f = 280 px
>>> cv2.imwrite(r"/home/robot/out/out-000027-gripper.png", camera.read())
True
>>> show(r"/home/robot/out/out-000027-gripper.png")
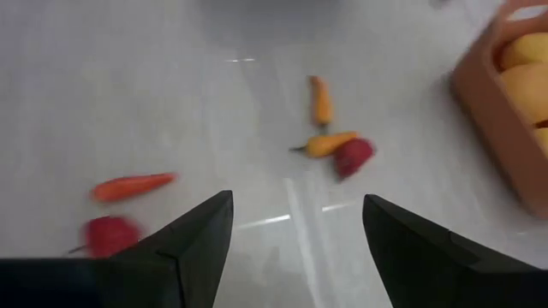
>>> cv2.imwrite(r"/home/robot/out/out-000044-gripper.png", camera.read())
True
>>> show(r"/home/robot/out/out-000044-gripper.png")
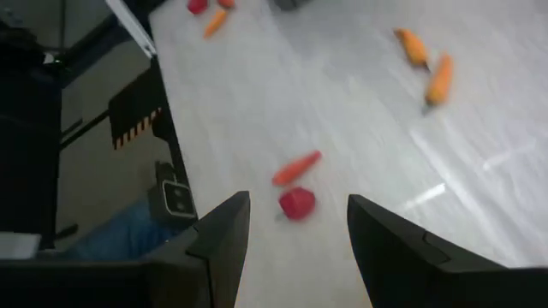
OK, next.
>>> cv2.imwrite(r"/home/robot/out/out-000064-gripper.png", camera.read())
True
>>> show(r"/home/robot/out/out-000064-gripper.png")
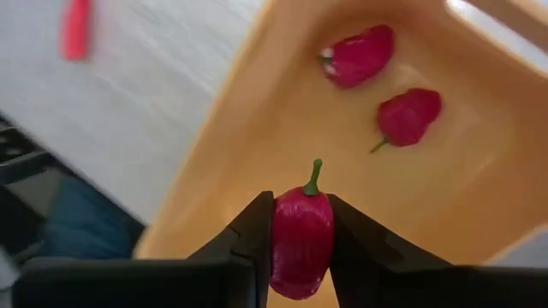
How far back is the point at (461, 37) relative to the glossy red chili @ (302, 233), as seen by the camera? approximately 4.6 cm
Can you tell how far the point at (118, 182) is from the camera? approximately 25.9 cm
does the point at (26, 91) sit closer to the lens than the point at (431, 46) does nope
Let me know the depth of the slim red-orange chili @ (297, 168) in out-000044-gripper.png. approximately 29.2 cm
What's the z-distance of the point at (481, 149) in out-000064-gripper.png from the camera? approximately 15.6 cm
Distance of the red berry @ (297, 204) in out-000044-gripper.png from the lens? approximately 26.8 cm
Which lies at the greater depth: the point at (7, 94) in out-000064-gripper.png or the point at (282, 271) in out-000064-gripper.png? the point at (7, 94) in out-000064-gripper.png
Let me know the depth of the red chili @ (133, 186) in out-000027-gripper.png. approximately 20.6 cm
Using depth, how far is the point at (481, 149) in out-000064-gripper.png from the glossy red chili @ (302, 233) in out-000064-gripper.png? approximately 13.4 cm
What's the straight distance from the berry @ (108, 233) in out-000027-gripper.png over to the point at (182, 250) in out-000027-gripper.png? approximately 15.4 cm
